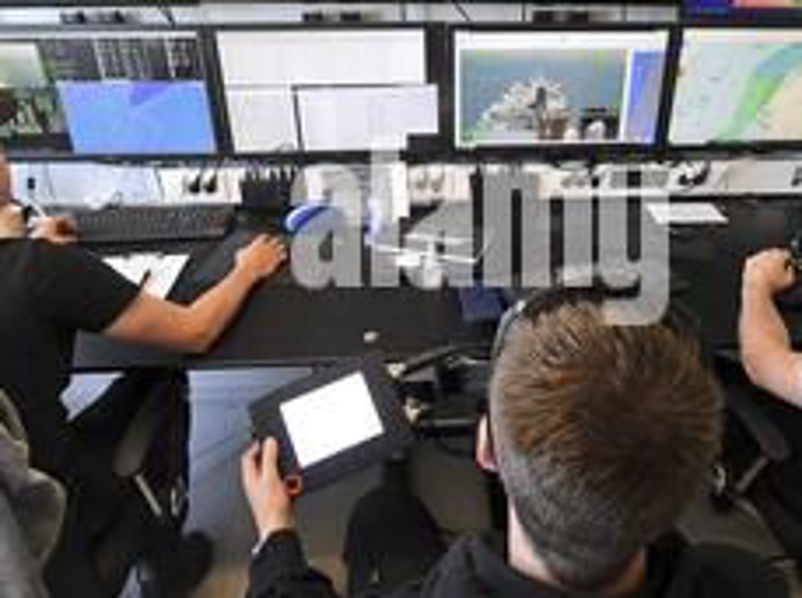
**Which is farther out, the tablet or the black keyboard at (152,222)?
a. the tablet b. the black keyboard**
b

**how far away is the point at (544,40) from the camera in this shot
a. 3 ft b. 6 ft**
b

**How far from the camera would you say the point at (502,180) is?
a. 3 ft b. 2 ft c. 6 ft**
c

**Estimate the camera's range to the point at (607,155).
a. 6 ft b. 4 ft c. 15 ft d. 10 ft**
a

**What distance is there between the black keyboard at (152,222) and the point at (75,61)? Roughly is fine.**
1 ft

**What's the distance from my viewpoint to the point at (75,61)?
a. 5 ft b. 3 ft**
a

